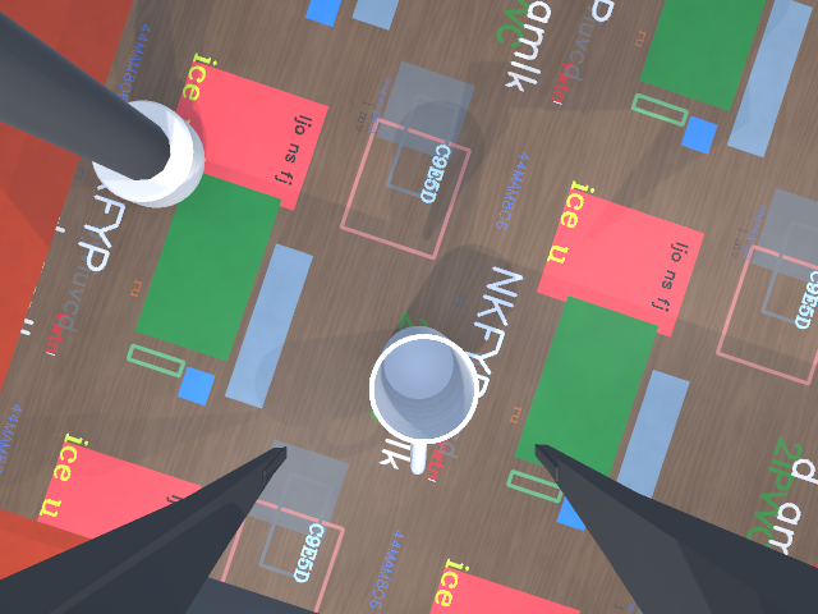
To line the hand up with the surface at (95,344), how far left or right, and how far up or down? I need it in millimetres. Answer in a sentence.
Answer:
Getting the TCP in line with the surface at (95,344) takes 293 millimeters to the left and 28 millimeters up.
What 3D move, in the hand's own frame, puts the fingertips on the surface at (795,459)? I need it in millimetres. Answer in a sentence.
Answer:
My fingers reach the surface at (795,459) once I move 364 millimeters to the right, 81 millimeters down and 170 millimeters forward.
Q: lateral offset of the mug from the end effector's fingertips. I need it in millimetres. Answer in a sentence.
Answer:
Centering the tool tip on the mug calls for a sideways translation of 13 millimeters to the right.
whats the distance to the surface at (534,528) from the gripper fingers
I need it in millimetres. Answer in a sentence.
Answer:
From the end effector fingertips to the surface at (534,528) it is 251 millimeters.
